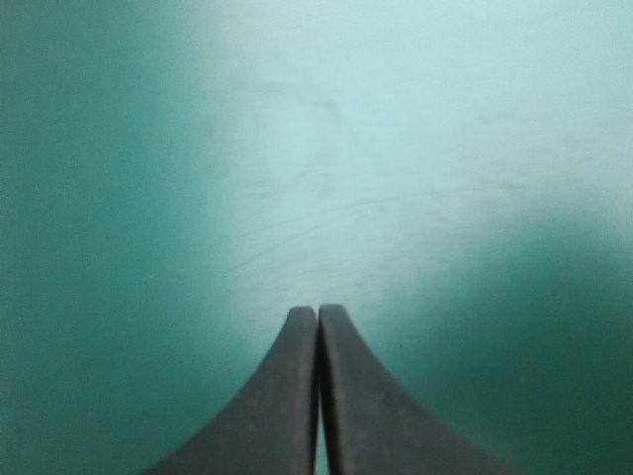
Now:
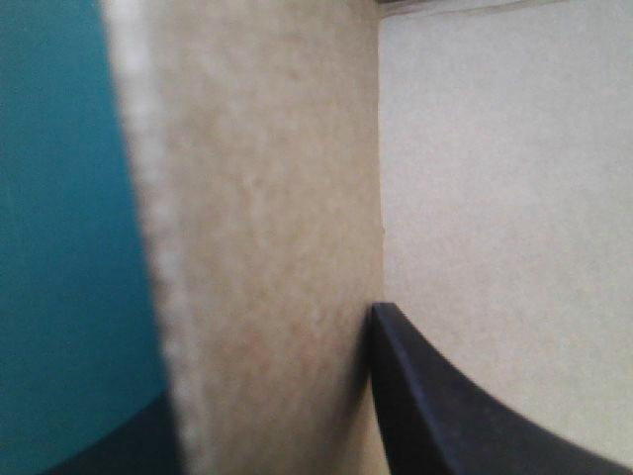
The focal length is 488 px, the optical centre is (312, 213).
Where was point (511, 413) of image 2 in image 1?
on the gripper
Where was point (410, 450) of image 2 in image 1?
on the gripper
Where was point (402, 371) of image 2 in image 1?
on the gripper
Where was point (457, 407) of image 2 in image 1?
on the gripper
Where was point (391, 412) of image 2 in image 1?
on the gripper
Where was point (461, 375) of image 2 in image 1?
on the gripper
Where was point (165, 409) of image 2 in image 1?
on the gripper
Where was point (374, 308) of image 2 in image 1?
on the gripper
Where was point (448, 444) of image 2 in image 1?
on the gripper
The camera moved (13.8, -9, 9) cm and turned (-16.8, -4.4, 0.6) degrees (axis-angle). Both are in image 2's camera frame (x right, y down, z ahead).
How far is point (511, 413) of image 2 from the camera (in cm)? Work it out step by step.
Same point in image 1: it moves with the camera, so can't triangulate
Depth by eye ~ 7.2 cm
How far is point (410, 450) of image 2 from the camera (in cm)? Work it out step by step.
Same point in image 1: it moves with the camera, so can't triangulate
Depth by eye ~ 8.1 cm
